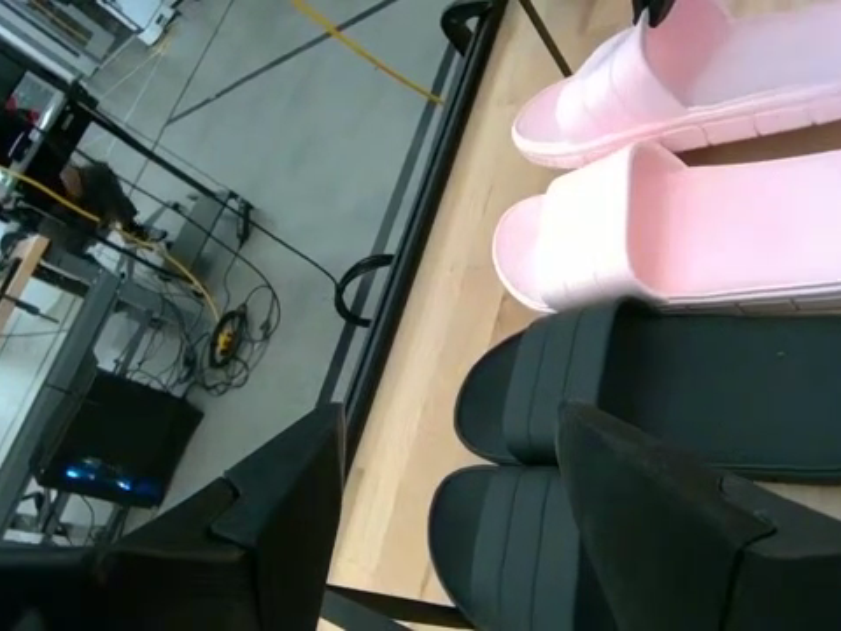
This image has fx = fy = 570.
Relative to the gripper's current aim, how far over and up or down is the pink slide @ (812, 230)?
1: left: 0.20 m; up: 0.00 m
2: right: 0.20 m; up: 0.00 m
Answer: 2
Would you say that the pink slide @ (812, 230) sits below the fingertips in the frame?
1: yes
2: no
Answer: 2
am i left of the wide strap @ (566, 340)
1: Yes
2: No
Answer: 1
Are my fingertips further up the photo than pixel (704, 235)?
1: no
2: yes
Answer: 1
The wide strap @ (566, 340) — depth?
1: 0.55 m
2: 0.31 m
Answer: 2
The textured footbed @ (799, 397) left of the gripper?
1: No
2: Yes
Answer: 1
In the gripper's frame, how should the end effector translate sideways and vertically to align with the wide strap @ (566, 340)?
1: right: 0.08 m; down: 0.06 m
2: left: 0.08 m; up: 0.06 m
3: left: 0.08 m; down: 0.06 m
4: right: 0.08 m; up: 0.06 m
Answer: 1
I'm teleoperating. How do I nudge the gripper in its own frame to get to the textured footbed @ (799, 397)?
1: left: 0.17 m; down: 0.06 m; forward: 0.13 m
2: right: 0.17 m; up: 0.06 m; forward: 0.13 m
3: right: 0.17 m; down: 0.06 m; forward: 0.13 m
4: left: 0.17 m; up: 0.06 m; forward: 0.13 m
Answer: 3
